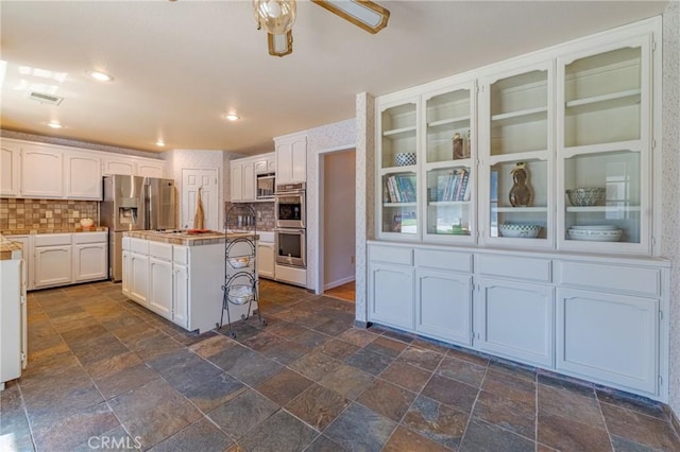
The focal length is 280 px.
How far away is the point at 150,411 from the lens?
1.67 meters

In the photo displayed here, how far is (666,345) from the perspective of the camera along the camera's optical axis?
171cm

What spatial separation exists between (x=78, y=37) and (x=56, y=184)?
11.8ft

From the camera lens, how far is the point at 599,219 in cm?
207

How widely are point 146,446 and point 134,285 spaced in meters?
2.61

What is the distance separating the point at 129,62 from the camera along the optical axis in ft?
7.35

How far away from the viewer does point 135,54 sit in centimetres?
214

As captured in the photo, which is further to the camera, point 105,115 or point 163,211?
point 163,211

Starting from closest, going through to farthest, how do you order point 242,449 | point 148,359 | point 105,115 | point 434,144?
point 242,449, point 148,359, point 434,144, point 105,115

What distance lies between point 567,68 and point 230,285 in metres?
3.46

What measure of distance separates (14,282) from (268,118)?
2756 millimetres

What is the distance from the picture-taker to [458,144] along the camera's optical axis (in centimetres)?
259

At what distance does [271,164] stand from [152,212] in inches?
90.9

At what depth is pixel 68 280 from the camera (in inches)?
171

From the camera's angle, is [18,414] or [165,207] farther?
[165,207]

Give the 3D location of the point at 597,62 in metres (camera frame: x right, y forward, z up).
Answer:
(1.86, 2.05, 1.19)

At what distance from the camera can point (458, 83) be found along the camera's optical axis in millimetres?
2506

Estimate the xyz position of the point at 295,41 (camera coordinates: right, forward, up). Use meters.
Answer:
(-0.31, 1.99, 1.29)

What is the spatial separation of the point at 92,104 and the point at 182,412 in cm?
336

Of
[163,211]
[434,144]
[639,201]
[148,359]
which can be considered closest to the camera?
[639,201]

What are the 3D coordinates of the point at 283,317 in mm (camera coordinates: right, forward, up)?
(-633, 3164, -1023)

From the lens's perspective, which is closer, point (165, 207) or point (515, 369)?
point (515, 369)

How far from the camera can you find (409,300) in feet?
8.77
